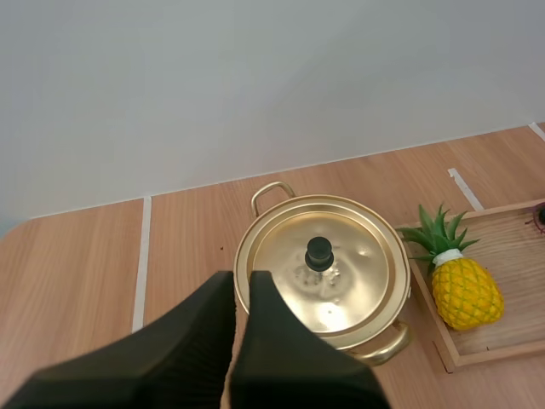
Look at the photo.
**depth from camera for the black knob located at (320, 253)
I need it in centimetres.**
Seen from the camera, the black knob located at (320, 253) lies at a depth of 30.2 cm.

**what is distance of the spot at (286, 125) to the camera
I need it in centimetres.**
The z-distance from the camera to the spot at (286, 125) is 44.0 cm.

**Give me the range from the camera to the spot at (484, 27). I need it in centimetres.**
From the viewpoint of this photo, the spot at (484, 27) is 37.7 cm away.

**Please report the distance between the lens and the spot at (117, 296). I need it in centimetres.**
The distance from the camera to the spot at (117, 296) is 40.2 cm.

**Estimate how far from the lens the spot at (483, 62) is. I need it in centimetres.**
The distance from the camera to the spot at (483, 62) is 41.4 cm.

